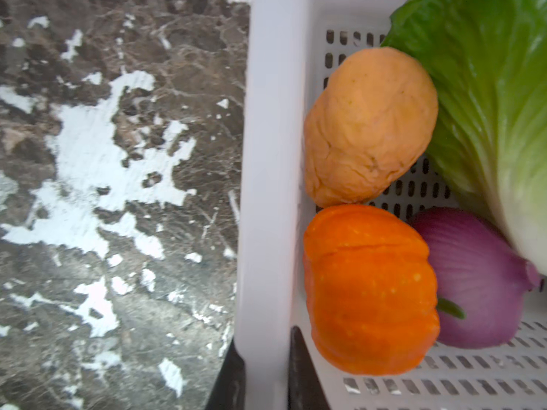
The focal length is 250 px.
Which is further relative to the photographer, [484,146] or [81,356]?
[81,356]

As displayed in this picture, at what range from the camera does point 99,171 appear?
0.541 feet

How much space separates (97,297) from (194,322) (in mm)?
69

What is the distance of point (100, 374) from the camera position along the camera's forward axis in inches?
6.78

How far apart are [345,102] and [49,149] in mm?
190

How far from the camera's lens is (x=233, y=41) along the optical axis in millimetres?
171

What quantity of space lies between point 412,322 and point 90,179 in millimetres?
197

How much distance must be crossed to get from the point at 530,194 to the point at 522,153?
0.018 metres

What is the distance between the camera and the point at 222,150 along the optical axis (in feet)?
0.570

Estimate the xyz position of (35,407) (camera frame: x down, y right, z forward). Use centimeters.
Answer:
(13.2, -16.6, 16.8)

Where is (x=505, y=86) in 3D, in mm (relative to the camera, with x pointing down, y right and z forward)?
(-38, 79, 87)

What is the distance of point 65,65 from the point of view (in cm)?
15.9

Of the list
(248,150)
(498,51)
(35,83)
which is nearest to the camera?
(248,150)

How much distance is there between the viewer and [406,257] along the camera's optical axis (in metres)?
0.092

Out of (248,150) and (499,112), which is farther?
(499,112)

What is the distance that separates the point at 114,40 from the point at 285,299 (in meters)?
0.194

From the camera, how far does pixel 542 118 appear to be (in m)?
0.089

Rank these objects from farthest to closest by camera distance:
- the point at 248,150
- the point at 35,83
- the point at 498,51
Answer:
1. the point at 35,83
2. the point at 498,51
3. the point at 248,150

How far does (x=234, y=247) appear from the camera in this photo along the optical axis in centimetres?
17.8

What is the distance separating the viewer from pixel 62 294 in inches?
6.55

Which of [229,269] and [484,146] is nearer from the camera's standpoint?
[484,146]

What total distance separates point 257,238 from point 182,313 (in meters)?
0.143

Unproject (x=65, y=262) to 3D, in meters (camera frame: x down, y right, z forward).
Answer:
(0.037, -0.143, 0.165)
